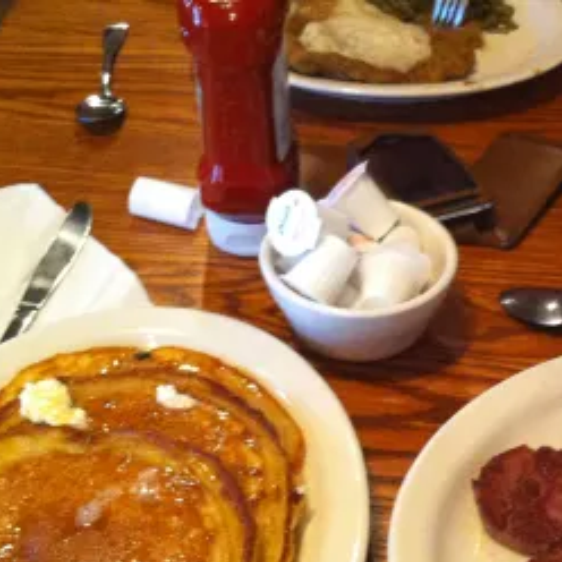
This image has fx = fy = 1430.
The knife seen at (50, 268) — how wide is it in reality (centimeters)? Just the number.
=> 1.8
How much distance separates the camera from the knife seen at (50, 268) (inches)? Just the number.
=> 34.3
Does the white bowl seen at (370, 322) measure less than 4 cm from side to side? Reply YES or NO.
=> NO
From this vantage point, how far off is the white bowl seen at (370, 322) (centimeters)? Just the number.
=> 77.9
